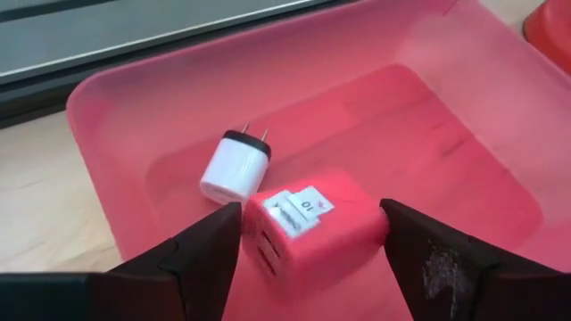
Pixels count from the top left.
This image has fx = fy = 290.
[request] How close are the fingertips to the white plug charger @ <234, 168>, distance-wise? Roughly is fine. Reply in plain English.
[reply] Measured at the fingertips, my distance to the white plug charger @ <234, 168> is 57 mm.
[request] Are the gripper fingertips closer than 90 mm to the pink tray @ <464, 142>?
[reply] no
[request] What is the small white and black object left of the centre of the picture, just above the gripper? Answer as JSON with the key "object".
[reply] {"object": "plug charger"}
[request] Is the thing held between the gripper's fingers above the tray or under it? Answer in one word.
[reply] Above
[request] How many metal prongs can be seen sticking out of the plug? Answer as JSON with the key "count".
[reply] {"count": 2}
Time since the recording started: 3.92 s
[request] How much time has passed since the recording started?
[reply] 3.92 seconds
